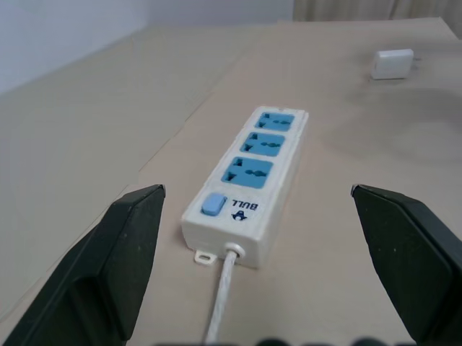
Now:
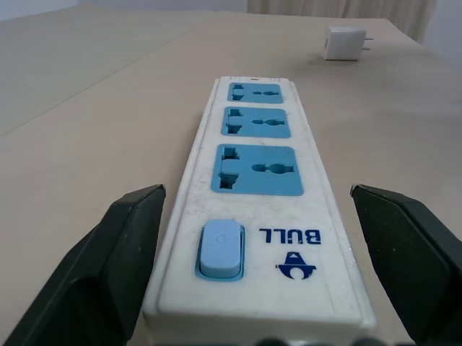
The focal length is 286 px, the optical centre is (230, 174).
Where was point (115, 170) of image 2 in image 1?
hidden
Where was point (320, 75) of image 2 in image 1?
[368, 96]
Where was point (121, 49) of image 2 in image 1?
[203, 73]
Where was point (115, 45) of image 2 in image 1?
[198, 69]
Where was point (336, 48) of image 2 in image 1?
[384, 70]
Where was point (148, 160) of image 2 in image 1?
hidden
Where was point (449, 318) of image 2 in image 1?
on the gripper
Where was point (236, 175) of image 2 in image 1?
moved
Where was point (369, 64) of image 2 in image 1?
[416, 82]
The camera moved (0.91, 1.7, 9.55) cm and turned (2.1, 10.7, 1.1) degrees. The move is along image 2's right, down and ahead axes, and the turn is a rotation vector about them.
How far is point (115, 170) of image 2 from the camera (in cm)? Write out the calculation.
Same point in image 1: hidden, so can't triangulate
Estimated depth ≈ 17.6 cm
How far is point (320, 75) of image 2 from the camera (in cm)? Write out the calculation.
Same point in image 1: (368, 96)
Lens distortion: small
With the camera's turn undone = (368, 96) rotated by (-2.1, -10.7, -1.1) degrees = (305, 110)
Parallax in y = 110 - 75 = 35 px
Pixels from centre = 110 - 174 = -64 px
Depth = (focal length · move down - pixels from centre · move ahead) / parallax = (286 · 1.7 - (-64) · 9.55) / 35 = (486.2 - (-611.2)) / 35 = 1097.4 / 35 = 31.4 cm
